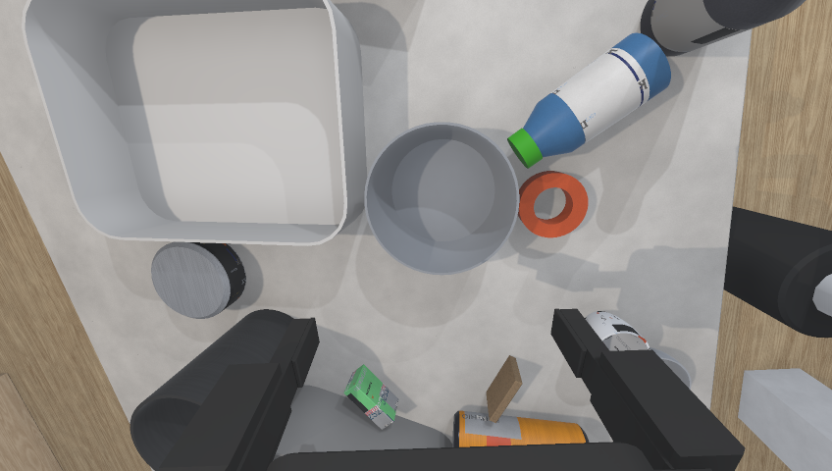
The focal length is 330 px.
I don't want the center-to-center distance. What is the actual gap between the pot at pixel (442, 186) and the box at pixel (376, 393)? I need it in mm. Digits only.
156
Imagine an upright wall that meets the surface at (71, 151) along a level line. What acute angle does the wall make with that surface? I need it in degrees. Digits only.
0
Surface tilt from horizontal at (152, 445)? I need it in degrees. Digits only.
90
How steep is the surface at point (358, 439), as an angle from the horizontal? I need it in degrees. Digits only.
90
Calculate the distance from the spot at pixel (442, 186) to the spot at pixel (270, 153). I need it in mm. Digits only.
168
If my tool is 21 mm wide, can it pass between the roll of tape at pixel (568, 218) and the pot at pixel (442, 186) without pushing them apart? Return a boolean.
False
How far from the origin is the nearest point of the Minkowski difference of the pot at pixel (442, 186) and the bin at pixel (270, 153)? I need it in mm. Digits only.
12
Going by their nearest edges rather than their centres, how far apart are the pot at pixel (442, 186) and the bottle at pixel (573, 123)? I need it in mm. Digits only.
12
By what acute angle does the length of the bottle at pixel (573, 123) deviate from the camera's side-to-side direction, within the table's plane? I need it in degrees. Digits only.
37
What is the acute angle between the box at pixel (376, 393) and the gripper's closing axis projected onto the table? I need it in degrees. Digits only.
50
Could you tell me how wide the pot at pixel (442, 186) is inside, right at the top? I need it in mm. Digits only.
116
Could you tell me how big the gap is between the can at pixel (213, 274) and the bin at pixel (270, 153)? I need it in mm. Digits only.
10
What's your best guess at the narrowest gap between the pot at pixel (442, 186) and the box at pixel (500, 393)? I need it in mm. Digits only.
127
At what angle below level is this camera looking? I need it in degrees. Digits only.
72
